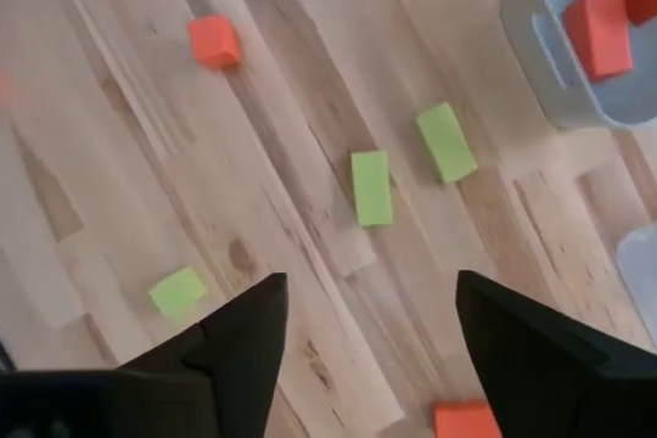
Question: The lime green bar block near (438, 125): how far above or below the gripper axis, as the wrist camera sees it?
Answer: Should be 1.3 cm up.

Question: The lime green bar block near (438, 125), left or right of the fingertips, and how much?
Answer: I'd say 7.1 cm right.

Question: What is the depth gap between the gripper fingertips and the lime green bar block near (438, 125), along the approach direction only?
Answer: Something like 24.1 cm.

